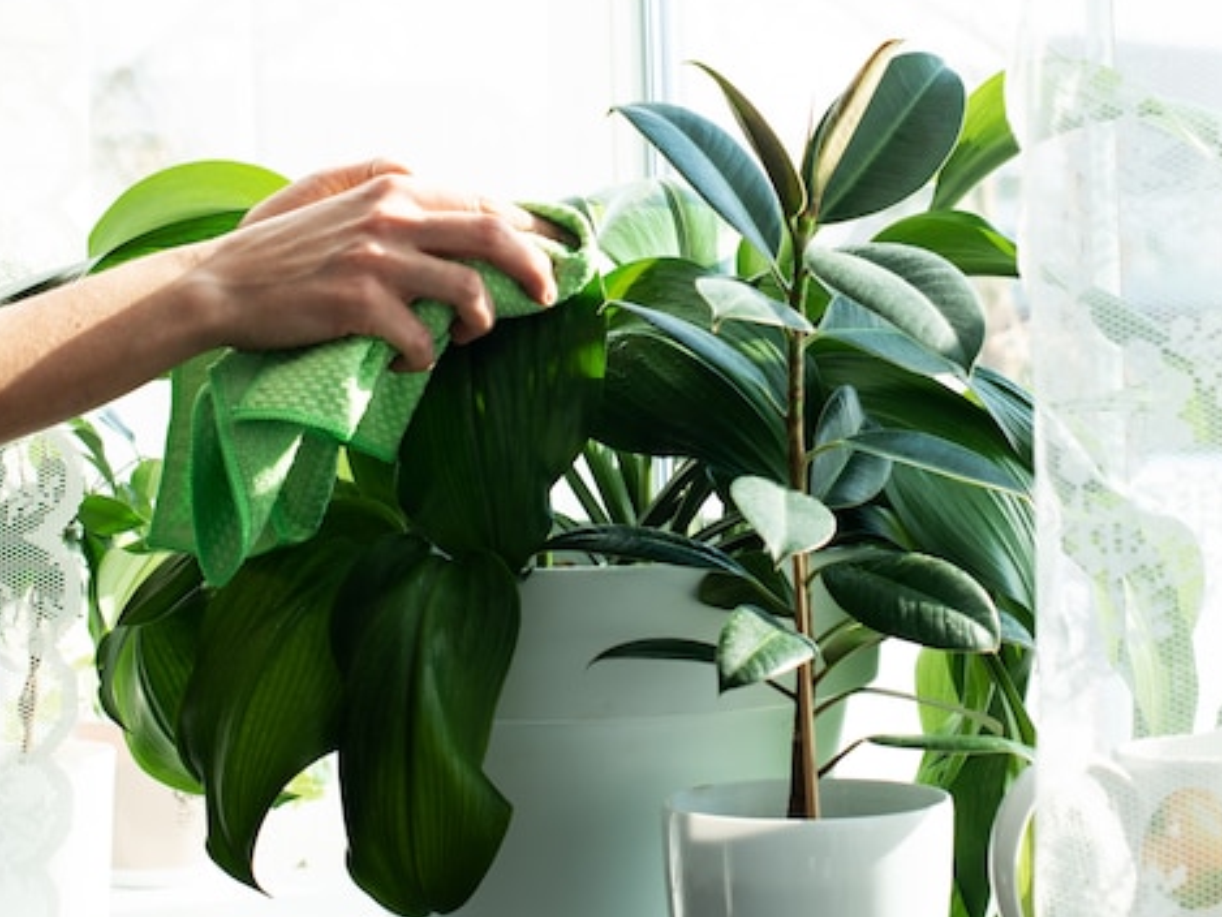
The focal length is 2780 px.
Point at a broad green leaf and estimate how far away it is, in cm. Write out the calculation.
Location: (269, 681)
Edges: (214, 860), (334, 506)
Apparent span = sqrt((334 - 214)^2 + (860 - 506)^2) = 374 px
True span: about 17.9 cm
Depth = focal length * true span / apparent span = 2780 * 17.9 / 374 = 133.1 cm
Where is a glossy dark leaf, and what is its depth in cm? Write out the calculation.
Location: (423, 722)
Edges: (415, 915), (426, 545)
Apparent span = sqrt((426 - 415)^2 + (915 - 545)^2) = 370 px
True span: about 17.1 cm
Depth = focal length * true span / apparent span = 2780 * 17.1 / 370 = 128.5 cm
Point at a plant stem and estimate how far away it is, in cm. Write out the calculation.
Location: (803, 603)
Edges: (798, 227), (803, 816)
Apparent span = sqrt((803 - 798)^2 + (816 - 227)^2) = 589 px
True span: about 26.9 cm
Depth = focal length * true span / apparent span = 2780 * 26.9 / 589 = 127.0 cm
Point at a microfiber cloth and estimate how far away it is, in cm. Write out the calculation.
Location: (303, 423)
Edges: (152, 527), (590, 225)
Apparent span = sqrt((590 - 152)^2 + (527 - 225)^2) = 532 px
True span: about 24.1 cm
Depth = focal length * true span / apparent span = 2780 * 24.1 / 532 = 125.9 cm
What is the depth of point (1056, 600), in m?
1.169
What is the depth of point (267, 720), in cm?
132.5
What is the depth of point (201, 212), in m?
1.476
